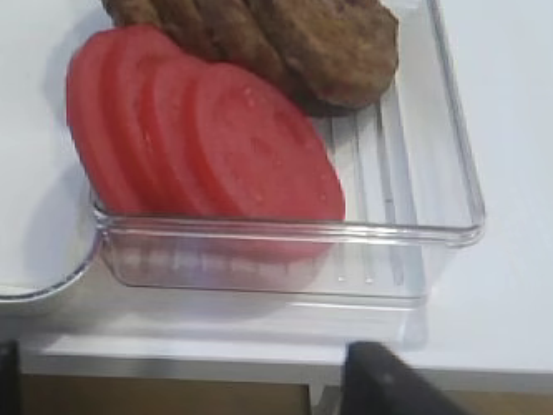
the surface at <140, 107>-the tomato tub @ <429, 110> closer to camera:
the surface at <140, 107>
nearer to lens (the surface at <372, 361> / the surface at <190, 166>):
the surface at <372, 361>
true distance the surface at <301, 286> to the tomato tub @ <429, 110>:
11.7cm
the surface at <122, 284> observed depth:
30.3cm
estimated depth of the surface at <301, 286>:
30.7cm
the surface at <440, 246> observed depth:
27.6cm
